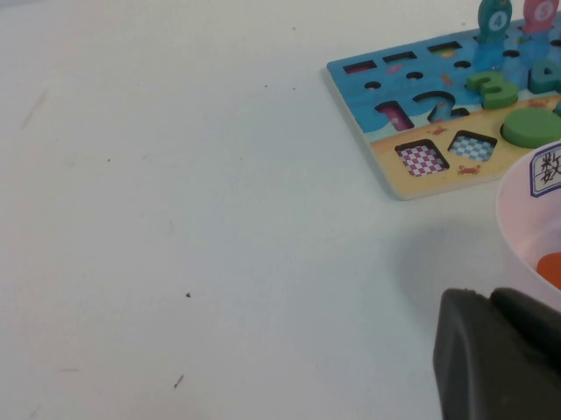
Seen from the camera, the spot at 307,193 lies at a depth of 36.9 centimetres.
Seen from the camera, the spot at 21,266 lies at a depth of 35.4 centimetres.
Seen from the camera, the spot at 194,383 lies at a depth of 27.1 centimetres.
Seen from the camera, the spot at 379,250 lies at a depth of 32.1 centimetres.
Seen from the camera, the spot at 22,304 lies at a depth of 33.0 centimetres.
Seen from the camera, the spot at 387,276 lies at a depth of 30.5 centimetres.
